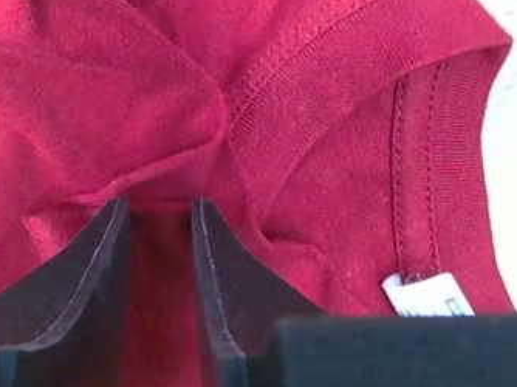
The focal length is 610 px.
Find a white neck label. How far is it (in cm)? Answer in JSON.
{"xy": [427, 294], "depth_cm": 15.4}
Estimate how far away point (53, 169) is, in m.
0.15
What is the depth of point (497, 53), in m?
0.15
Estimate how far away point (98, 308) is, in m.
0.10
